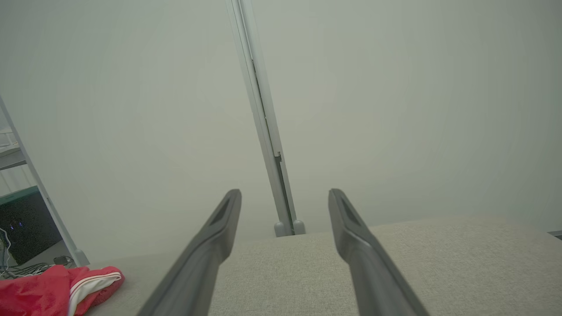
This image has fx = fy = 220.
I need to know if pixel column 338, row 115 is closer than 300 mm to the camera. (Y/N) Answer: N
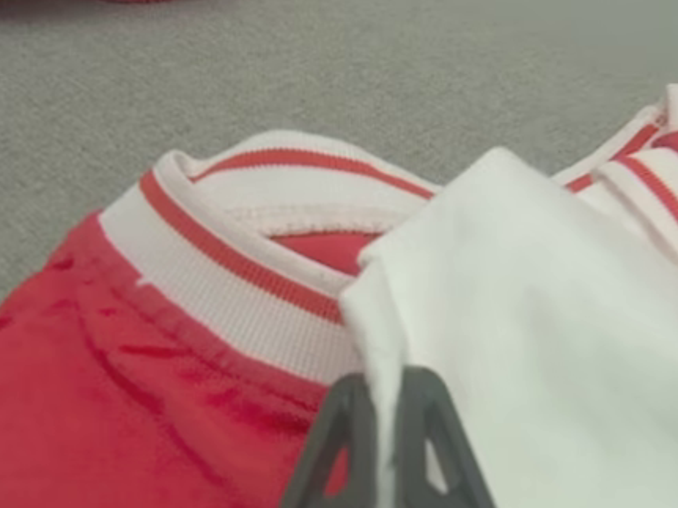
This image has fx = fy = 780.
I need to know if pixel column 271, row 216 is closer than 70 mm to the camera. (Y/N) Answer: N
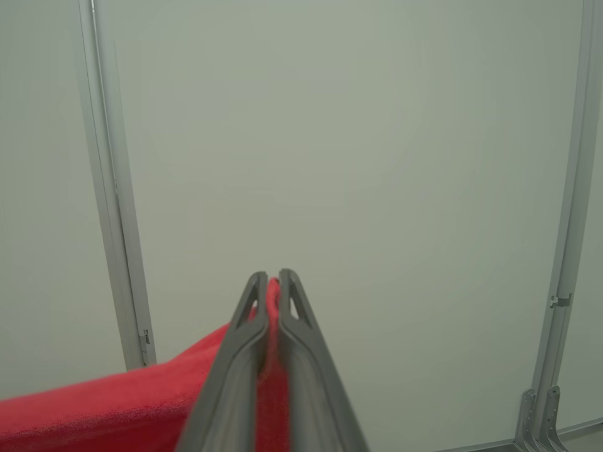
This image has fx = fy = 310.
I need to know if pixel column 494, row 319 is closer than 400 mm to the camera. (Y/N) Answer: N
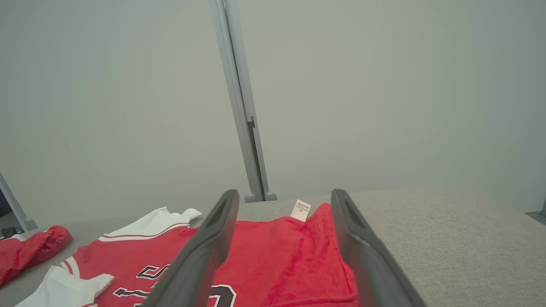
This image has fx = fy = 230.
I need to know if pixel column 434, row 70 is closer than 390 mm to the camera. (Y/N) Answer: N
